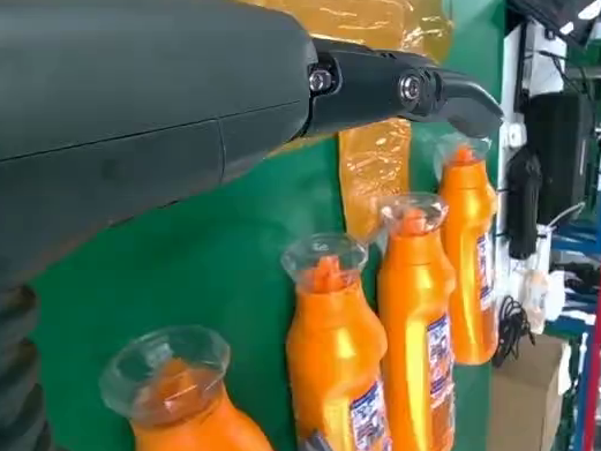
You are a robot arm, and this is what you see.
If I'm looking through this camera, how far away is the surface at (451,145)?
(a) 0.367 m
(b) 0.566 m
(b)
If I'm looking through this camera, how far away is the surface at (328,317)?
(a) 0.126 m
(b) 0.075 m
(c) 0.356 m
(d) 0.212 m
(c)
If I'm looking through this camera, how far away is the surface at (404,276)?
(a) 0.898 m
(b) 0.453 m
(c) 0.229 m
(b)
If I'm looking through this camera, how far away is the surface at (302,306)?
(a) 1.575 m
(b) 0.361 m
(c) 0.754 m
(b)
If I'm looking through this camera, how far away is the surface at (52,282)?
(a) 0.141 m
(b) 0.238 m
(b)
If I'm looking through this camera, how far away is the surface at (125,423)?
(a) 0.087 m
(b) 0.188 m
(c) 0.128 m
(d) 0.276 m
(d)
